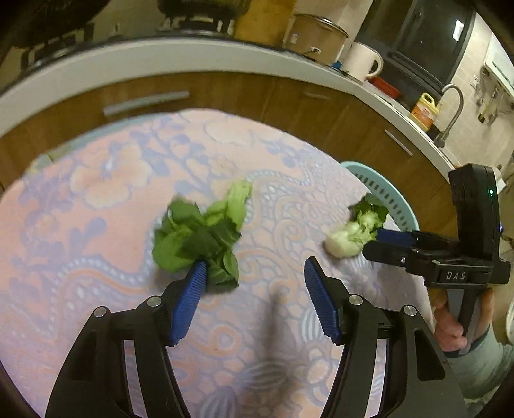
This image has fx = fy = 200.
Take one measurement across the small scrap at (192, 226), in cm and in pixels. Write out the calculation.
Physical size ≈ 5.5 cm
Edges: (160, 222), (241, 234)
Size in pixels = √((241 - 160)² + (234 - 222)²) = 82 px
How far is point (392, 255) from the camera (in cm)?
13.5
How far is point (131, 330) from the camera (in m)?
0.059
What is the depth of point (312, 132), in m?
0.699
